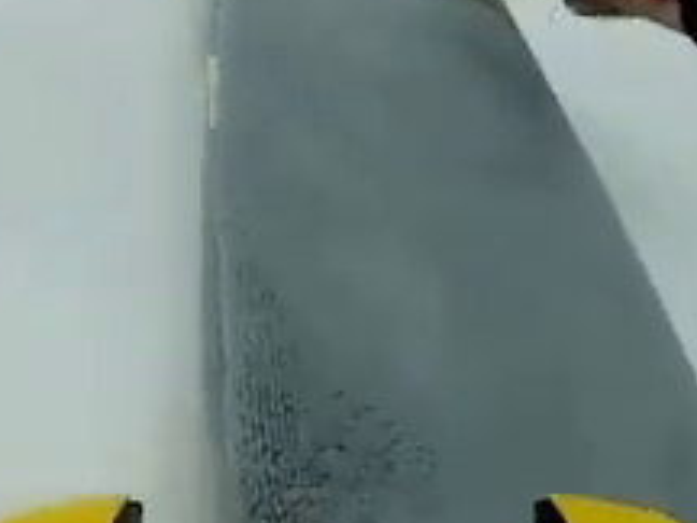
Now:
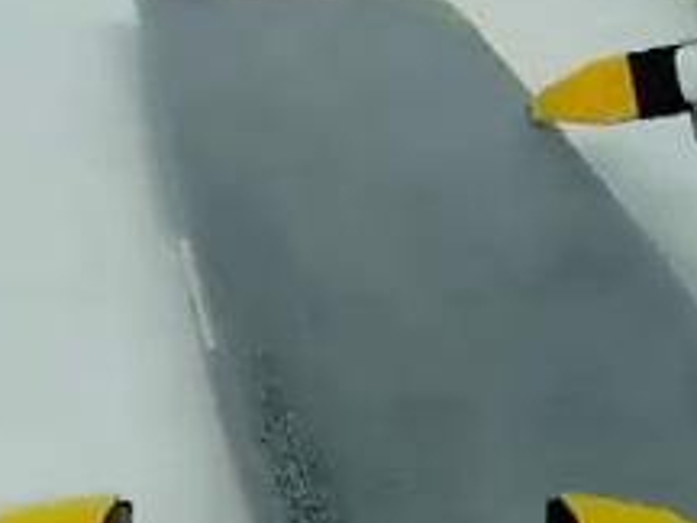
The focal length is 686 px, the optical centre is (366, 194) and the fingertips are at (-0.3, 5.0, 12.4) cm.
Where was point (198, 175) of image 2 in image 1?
[237, 71]
